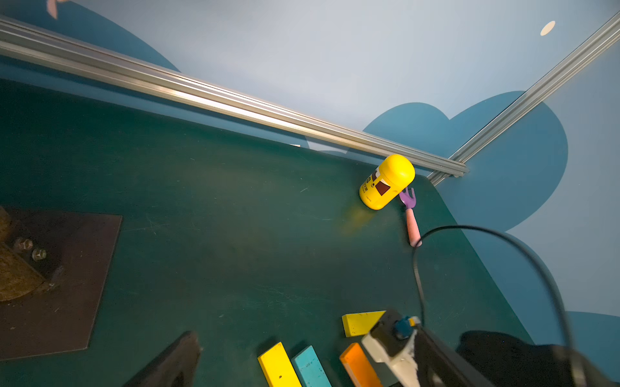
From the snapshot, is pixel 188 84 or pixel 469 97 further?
pixel 469 97

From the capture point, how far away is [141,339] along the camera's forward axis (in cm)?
22.0

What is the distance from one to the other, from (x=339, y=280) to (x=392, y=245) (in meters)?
0.167

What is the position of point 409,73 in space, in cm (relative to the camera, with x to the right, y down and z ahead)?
(21.3, -25.4, 44.6)

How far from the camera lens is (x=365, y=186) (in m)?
0.482

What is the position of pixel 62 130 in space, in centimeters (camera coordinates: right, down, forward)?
(-32.9, -9.5, 29.1)

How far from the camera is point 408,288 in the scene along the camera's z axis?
418 mm

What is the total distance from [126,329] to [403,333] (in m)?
0.279

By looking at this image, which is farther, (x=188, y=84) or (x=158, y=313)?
(x=188, y=84)

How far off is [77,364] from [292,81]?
0.450 meters

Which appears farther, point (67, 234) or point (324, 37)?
point (324, 37)

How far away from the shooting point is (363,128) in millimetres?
530

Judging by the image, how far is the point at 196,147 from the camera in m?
0.373

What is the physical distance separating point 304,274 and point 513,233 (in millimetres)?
595

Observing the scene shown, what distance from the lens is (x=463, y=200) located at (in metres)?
0.661

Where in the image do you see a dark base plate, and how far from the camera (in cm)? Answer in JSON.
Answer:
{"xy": [67, 284], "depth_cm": 21.6}

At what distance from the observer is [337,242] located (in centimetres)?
40.1

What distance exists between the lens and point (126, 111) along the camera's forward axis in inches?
13.76
